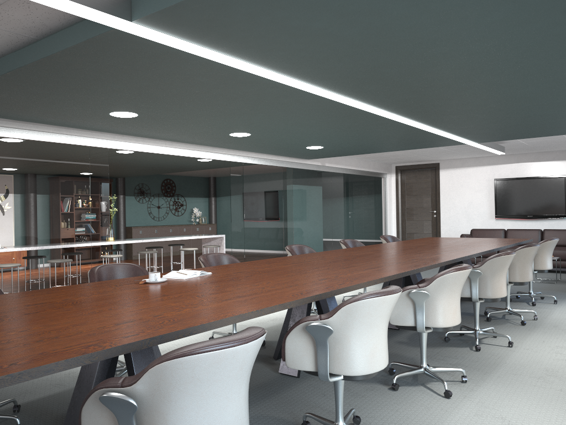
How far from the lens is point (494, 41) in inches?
108

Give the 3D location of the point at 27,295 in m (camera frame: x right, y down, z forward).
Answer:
(-1.29, 0.42, 2.47)

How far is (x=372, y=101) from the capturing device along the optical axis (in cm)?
417

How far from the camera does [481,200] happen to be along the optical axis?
10247 millimetres

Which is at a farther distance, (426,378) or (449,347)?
(449,347)

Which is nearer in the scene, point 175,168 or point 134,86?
point 134,86

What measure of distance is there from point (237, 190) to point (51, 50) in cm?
464

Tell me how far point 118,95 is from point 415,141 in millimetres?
4145

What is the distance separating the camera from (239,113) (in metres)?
4.55

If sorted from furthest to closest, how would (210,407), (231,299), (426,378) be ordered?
(426,378), (231,299), (210,407)

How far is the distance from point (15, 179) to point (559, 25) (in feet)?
15.4

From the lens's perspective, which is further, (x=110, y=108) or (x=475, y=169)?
(x=475, y=169)

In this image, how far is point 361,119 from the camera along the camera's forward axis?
16.4 ft

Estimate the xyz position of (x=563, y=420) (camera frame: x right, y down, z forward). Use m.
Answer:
(1.46, 1.08, 2.54)

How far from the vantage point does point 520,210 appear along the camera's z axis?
9685mm

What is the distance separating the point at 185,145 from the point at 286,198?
240 cm

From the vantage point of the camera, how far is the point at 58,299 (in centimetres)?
234

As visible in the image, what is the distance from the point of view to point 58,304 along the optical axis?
2191 millimetres

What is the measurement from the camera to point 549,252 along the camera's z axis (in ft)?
18.3

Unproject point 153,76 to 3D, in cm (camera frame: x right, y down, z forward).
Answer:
(-87, -92, 329)

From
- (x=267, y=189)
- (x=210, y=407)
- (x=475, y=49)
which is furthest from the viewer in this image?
(x=267, y=189)

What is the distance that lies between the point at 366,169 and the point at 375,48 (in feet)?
25.3

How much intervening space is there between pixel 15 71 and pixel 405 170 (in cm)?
936
